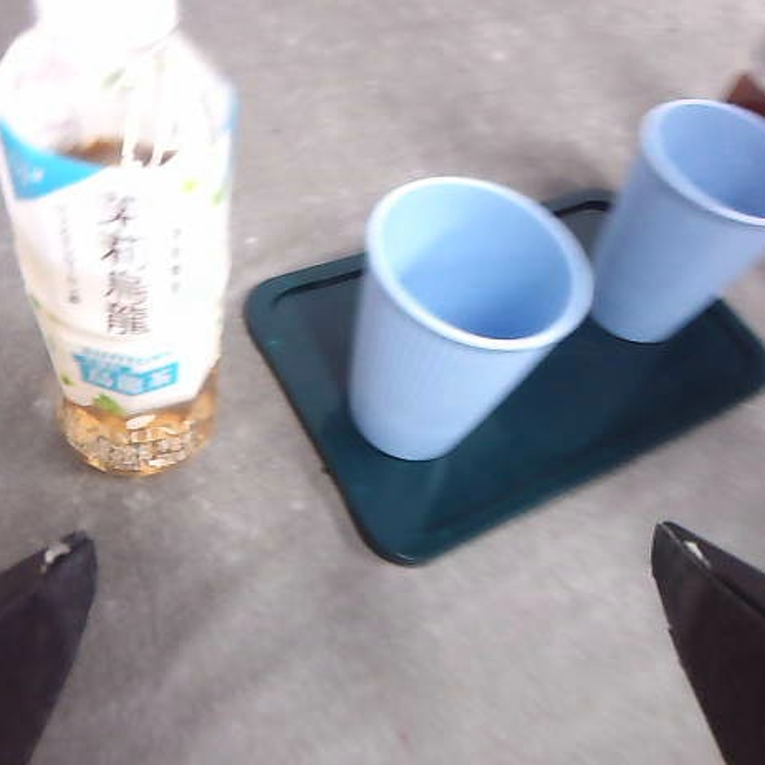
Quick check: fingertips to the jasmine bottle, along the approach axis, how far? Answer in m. 0.096 metres
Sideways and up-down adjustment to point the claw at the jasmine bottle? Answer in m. 0.068 metres left; 0.033 metres up
